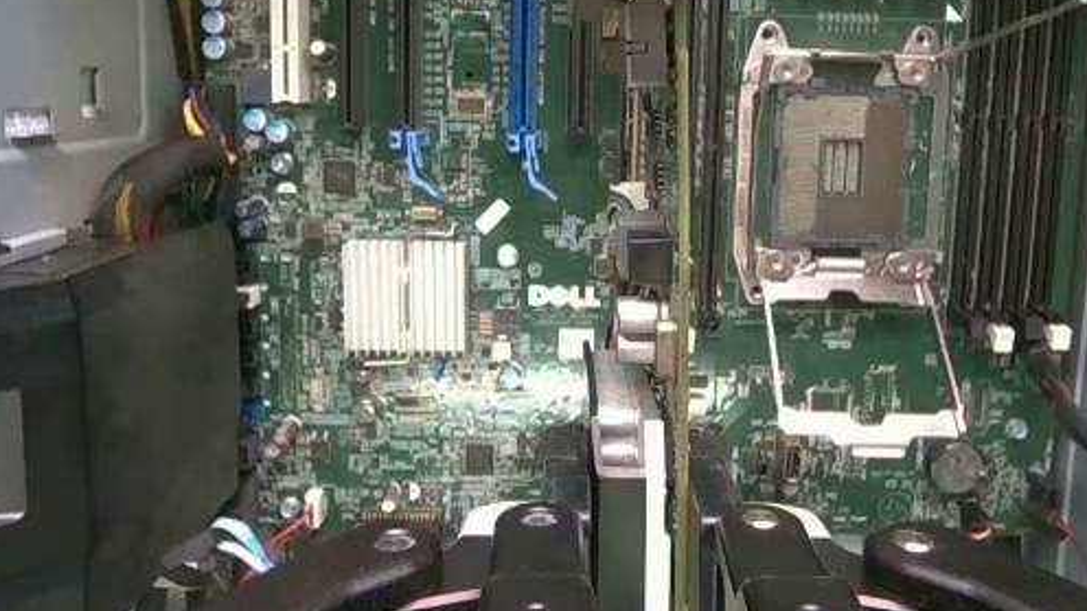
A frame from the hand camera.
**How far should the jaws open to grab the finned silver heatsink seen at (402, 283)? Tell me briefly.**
1.7 in, roughly.

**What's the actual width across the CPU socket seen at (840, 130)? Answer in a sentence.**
My estimate is 3.1 in.

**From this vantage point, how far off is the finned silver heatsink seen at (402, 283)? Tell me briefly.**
12.4 in, roughly.

